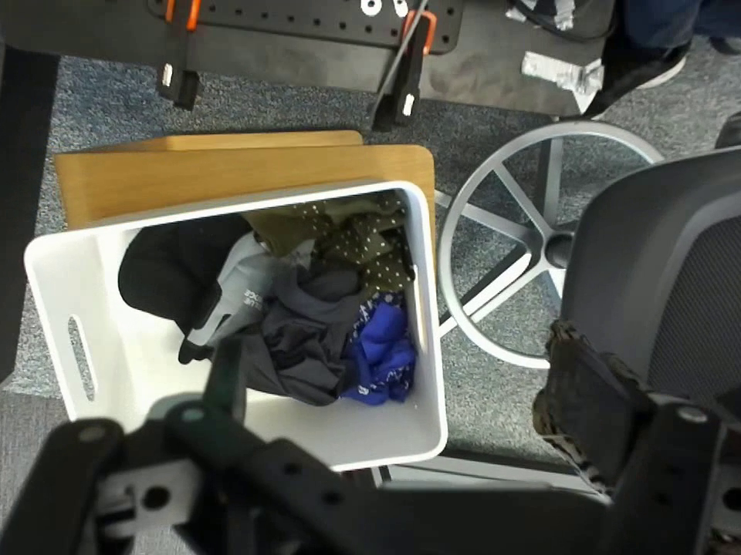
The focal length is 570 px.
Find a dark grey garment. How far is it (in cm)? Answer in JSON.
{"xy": [295, 364], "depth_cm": 60.2}
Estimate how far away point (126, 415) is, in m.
0.681
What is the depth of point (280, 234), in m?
0.618
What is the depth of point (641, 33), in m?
0.581
